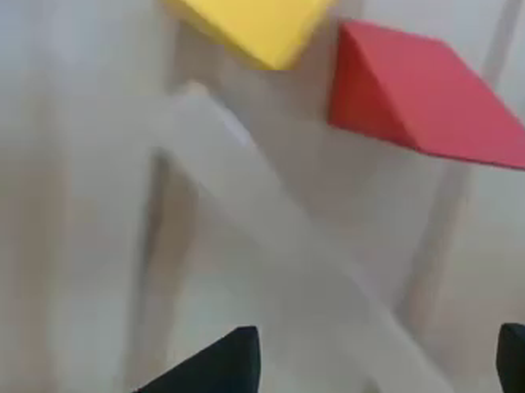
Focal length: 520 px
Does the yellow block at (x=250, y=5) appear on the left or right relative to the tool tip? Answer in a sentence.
To center on the yellow block at (x=250, y=5), the arm must translate left.

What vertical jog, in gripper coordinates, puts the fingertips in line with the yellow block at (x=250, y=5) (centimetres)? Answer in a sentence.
The TCP, moving up or down in the gripper's own frame to center on the yellow block at (x=250, y=5), needs to go 6.7 centimetres up.

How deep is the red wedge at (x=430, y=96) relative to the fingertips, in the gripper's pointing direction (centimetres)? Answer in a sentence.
Counting only the direction the gripper points, the red wedge at (x=430, y=96) is ahead of the jaw tips by 1.0 centimetres.

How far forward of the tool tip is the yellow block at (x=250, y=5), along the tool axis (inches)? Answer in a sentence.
In the gripper's forward direction, the gap from the tips to the yellow block at (x=250, y=5) measures 0.3 inches.

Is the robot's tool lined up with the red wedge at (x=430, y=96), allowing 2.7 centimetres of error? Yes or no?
No.

